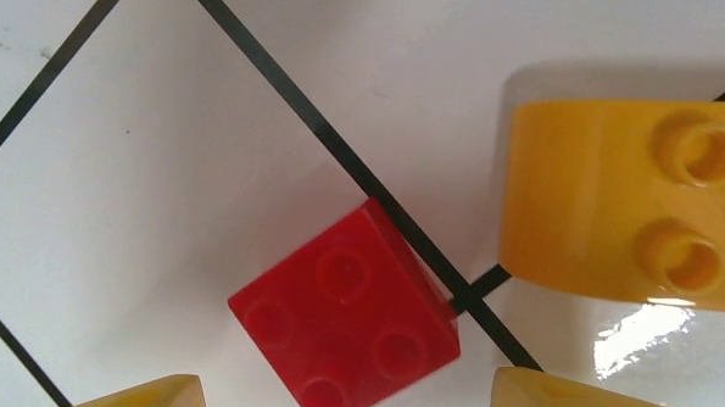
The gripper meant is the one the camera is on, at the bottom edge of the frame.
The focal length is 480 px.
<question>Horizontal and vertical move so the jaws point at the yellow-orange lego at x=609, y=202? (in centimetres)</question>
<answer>4.2 cm to the right, 4.0 cm up.</answer>
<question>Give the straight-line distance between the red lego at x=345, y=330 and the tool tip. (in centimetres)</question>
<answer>1.7 cm.</answer>
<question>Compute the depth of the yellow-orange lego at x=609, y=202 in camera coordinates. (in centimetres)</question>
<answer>7.7 cm.</answer>
